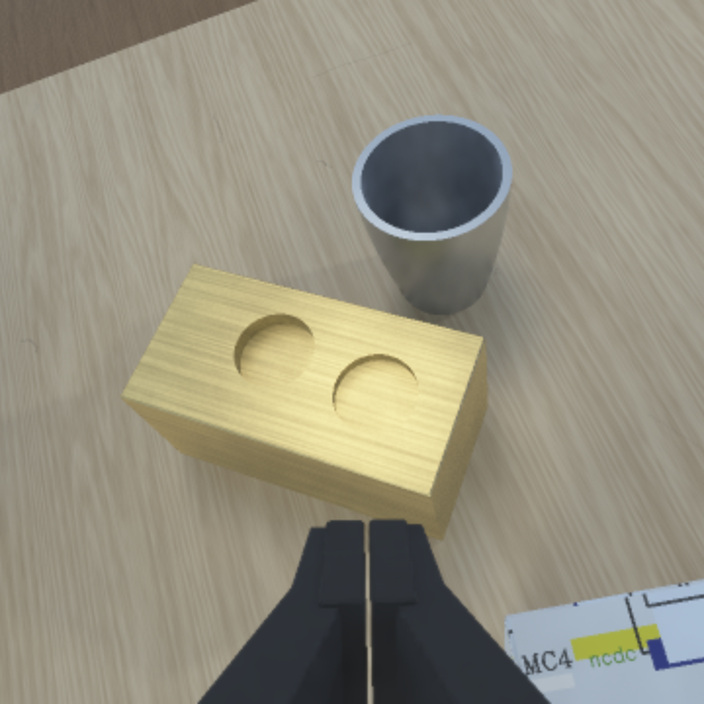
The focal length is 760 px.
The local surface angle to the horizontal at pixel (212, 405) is 0 degrees.
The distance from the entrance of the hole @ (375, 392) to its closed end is 0.004 m.
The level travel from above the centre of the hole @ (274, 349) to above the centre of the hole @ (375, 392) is 0.032 m.
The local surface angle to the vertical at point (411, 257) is 5 degrees.
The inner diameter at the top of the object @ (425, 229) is 0.041 m.
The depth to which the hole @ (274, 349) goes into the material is 0.006 m.
